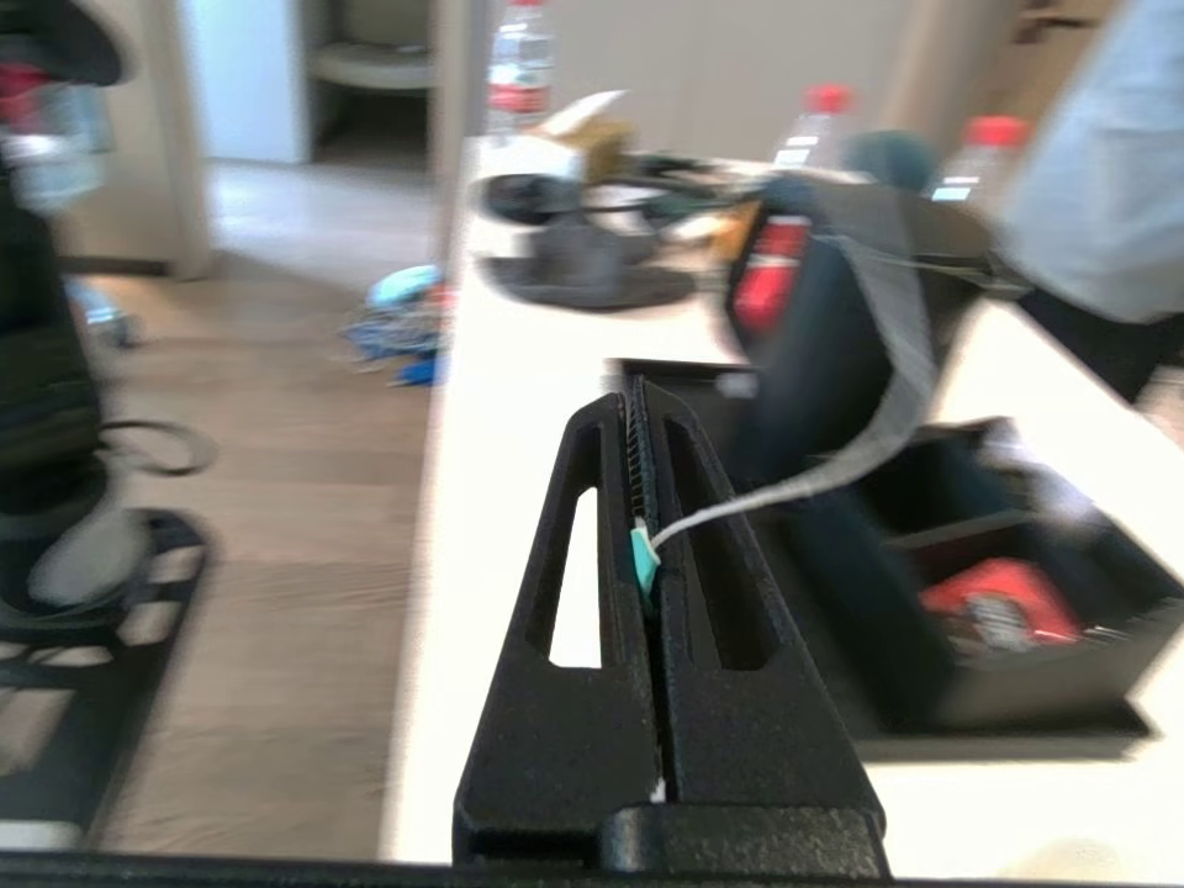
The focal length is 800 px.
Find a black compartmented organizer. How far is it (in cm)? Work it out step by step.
Pixel: (872, 540)
Opposite edges: (915, 443), (1065, 757)
Size in the image = sqrt((1065 - 915)^2 + (757 - 443)^2) = 348 px
Real size: about 18.7 cm
Depth = focal length * real size / size in the image = 800 * 18.7 / 348 = 43.0 cm
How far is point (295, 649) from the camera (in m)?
1.46
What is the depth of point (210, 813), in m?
1.20
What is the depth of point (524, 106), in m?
1.09
